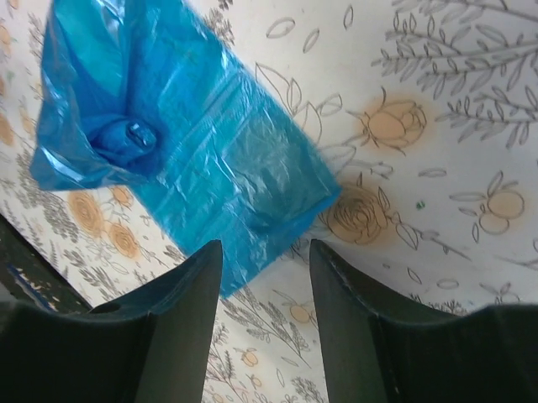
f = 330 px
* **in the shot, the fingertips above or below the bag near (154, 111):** below
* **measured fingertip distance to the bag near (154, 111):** 9.2 centimetres
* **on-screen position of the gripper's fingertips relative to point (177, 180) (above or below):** below
